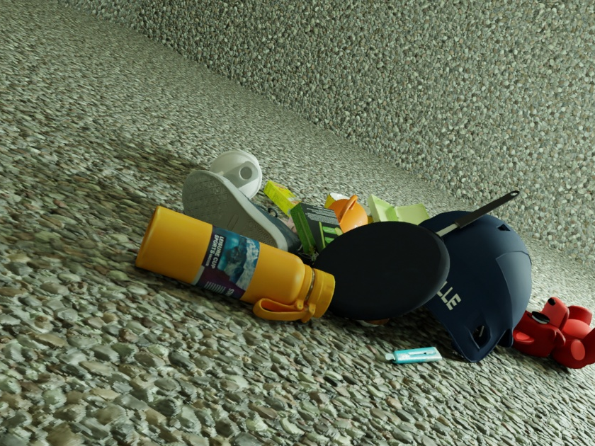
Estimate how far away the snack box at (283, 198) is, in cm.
133.8
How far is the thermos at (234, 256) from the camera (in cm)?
79.4
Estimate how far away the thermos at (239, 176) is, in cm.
124.3
